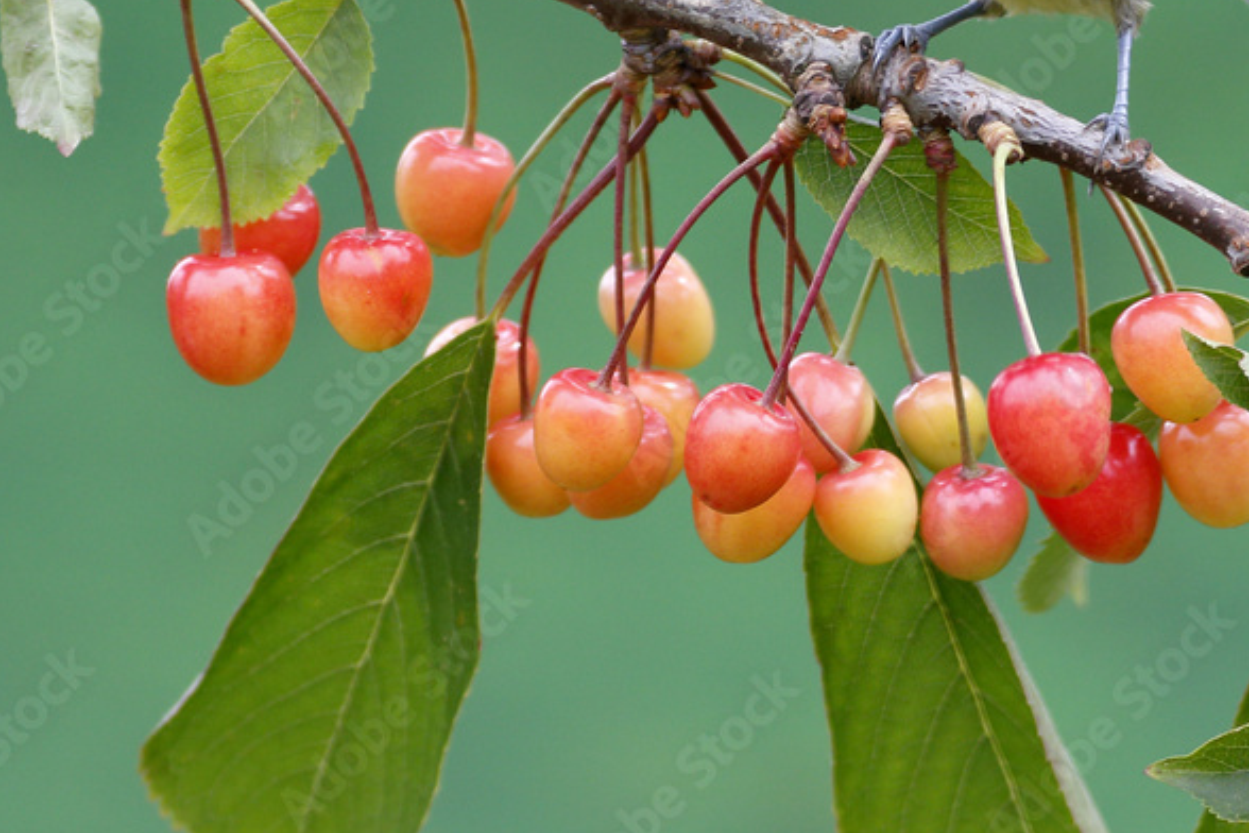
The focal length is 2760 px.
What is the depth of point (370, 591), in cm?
43.8
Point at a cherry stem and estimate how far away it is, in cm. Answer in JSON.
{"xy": [204, 111], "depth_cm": 44.1}
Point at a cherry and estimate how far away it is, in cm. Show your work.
Location: (1114, 502)
Edges: (1086, 557), (1145, 438)
Span in pixels = sqrt((1145 - 1086)^2 + (557 - 438)^2) = 133 px
True span ≈ 2.1 cm
Distance = focal length * true span / span in pixels = 2760 * 2.1 / 133 = 43.6 cm
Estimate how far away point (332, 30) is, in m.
0.49
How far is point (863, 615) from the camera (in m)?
0.46
